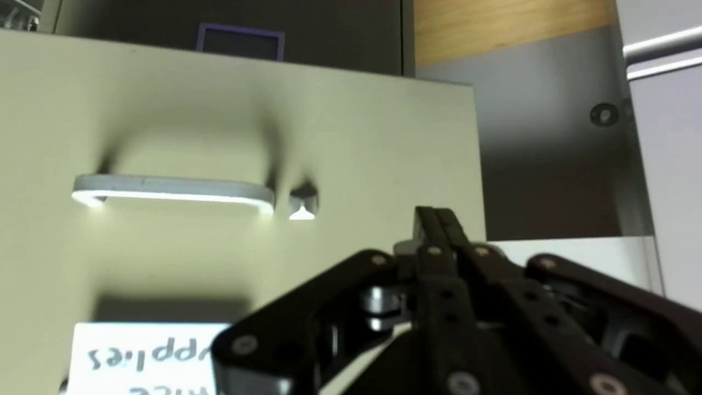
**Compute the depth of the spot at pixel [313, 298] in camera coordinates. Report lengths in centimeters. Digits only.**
10.5

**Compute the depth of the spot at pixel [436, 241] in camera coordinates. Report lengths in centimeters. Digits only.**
13.9

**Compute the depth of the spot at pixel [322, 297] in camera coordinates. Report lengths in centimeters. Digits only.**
10.5

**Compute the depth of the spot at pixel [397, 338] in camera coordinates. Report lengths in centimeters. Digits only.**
9.4

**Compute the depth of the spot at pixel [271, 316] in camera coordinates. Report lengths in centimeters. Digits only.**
9.8

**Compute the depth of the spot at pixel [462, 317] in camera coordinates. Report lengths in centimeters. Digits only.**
9.0

